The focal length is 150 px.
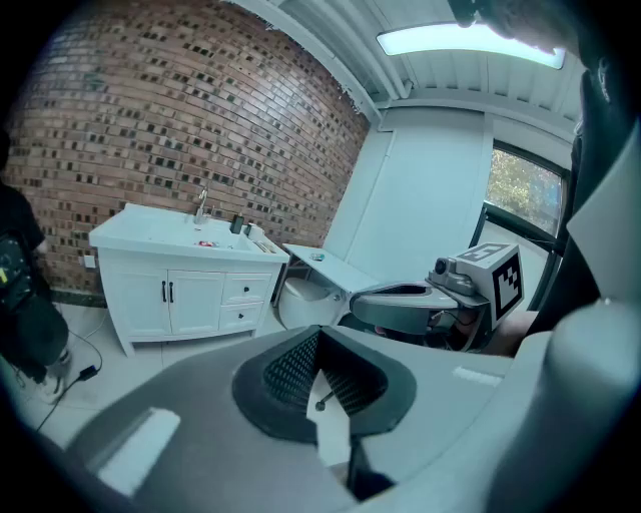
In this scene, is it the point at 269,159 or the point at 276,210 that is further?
the point at 276,210

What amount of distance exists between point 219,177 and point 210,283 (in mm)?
713

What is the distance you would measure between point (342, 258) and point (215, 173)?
4.748 feet

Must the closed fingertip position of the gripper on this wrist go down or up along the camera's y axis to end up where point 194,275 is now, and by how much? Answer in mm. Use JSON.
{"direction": "down", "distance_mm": 47}

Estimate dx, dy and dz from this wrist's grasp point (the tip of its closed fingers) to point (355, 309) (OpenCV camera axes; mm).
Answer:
(29, 5, 46)

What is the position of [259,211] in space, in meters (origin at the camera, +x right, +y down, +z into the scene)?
(-0.511, -0.360, 1.189)

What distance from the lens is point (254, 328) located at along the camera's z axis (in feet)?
3.460

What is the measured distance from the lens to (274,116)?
2.906 feet

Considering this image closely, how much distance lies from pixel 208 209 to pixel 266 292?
71.8cm

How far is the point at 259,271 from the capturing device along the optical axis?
2.906 ft

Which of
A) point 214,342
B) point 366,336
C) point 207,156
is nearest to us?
point 366,336

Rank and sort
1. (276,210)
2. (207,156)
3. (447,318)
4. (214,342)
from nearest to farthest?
(447,318) < (207,156) < (214,342) < (276,210)

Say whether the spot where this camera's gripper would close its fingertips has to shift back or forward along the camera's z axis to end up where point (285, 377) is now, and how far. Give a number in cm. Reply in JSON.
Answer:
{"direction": "back", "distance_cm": 4.6}

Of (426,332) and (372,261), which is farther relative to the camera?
(372,261)

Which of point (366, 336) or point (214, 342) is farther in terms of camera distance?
point (214, 342)

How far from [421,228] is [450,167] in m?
0.668

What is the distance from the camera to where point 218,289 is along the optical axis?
74.0 cm

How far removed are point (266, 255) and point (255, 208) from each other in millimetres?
548

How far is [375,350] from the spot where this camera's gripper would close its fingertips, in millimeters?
48

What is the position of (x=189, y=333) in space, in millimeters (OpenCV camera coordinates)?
(-797, 477, 685)

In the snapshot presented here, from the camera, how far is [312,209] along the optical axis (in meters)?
1.588

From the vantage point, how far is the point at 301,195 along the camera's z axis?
1408mm

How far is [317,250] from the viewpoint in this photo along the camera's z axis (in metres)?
1.722

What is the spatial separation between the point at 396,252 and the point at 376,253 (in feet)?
0.664

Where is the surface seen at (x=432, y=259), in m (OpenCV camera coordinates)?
(0.972, 0.036, 1.151)

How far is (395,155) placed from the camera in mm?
1374

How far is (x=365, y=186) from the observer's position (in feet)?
5.260
